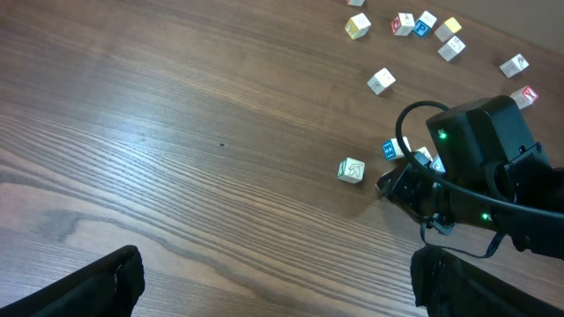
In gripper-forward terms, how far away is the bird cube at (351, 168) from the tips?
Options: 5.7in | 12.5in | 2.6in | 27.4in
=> 12.5in
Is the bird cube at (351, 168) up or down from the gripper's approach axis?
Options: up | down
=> down
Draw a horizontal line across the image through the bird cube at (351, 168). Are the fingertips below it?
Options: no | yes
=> yes
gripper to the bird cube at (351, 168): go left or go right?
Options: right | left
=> right
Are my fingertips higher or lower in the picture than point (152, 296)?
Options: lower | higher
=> higher
